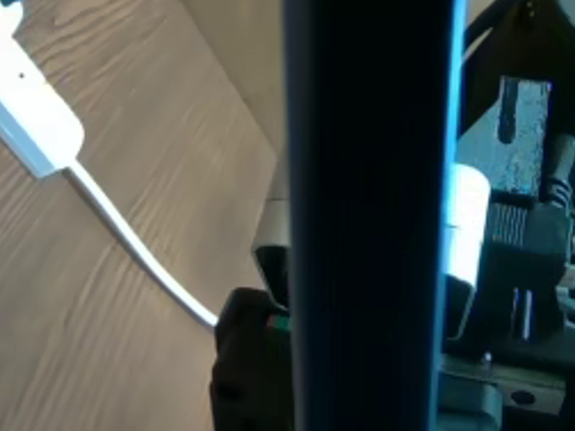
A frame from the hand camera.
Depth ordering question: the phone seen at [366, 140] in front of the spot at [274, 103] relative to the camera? yes
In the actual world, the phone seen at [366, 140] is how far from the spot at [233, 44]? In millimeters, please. approximately 894mm
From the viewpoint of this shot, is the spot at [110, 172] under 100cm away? yes
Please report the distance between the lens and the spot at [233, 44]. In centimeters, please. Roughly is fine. approximately 92cm
